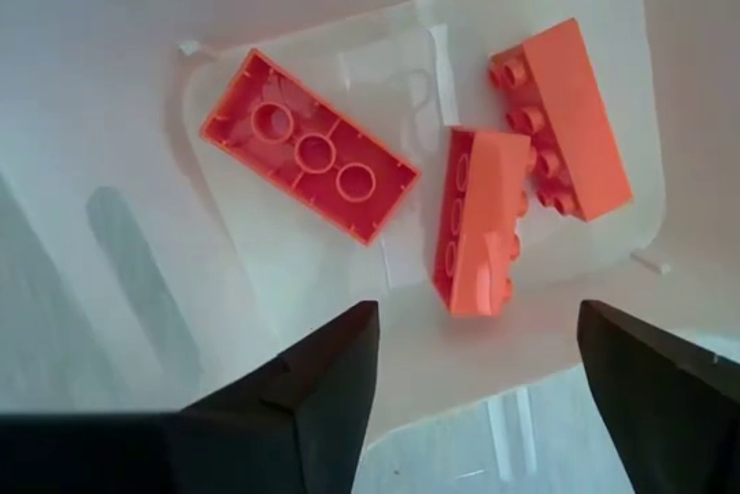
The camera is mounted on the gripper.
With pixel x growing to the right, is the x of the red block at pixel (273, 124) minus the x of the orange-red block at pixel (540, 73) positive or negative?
Negative.
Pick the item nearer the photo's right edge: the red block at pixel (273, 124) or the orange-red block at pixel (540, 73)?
The orange-red block.
